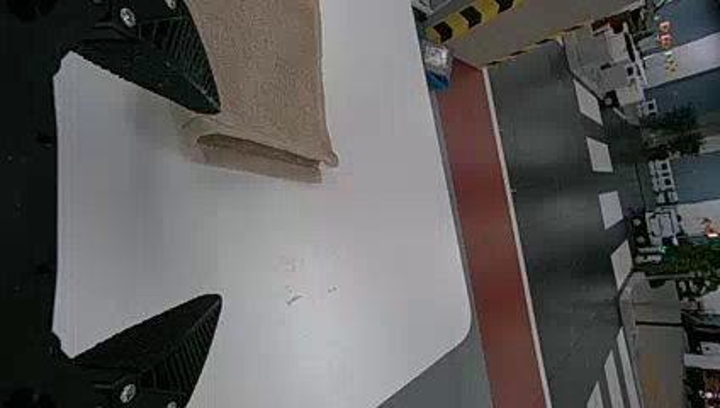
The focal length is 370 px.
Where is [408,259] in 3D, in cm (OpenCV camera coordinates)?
(5.5, 7.3, 47.5)

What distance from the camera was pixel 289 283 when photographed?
13.37 inches

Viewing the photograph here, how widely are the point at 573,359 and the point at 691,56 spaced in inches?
399.59

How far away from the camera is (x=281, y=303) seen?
32.9 centimetres

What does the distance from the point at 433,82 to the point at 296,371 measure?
2168mm

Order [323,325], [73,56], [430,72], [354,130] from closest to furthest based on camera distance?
[73,56]
[323,325]
[354,130]
[430,72]

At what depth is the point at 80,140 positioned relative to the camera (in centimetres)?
24.0

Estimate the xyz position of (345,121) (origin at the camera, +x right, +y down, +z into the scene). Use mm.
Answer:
(-23, -95, 433)

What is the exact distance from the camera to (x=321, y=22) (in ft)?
1.41

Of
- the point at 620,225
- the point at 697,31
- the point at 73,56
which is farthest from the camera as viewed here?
the point at 697,31

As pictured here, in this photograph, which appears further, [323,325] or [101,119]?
[323,325]

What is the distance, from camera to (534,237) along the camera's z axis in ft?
10.59

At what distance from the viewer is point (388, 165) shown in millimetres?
478

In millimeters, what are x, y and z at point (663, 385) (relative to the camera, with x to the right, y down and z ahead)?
(4995, 3064, 6142)

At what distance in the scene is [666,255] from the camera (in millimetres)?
7287

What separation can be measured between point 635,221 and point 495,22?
778.7 cm

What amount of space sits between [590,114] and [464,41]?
5.12m

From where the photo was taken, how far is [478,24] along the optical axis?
7.192 ft

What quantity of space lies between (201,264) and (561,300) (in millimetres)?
3851

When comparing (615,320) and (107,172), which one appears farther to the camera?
(615,320)

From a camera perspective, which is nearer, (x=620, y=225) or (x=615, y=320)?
(x=615, y=320)

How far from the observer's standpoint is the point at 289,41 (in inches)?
14.77

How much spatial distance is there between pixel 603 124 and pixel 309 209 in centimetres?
848.6
